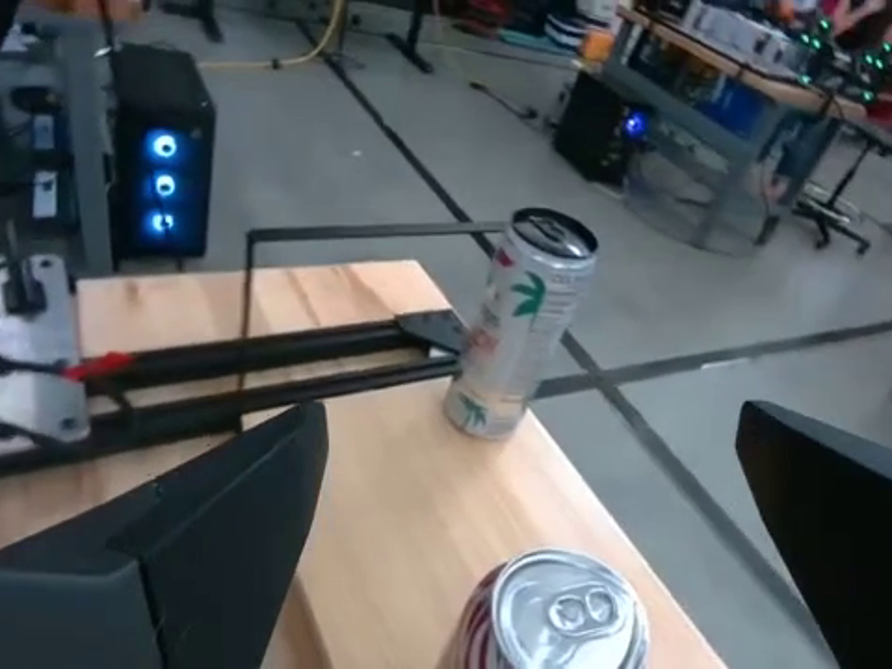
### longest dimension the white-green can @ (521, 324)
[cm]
about 16.1 centimeters

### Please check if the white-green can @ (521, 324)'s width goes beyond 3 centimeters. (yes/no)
yes

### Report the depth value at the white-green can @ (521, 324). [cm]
about 35.8 centimeters

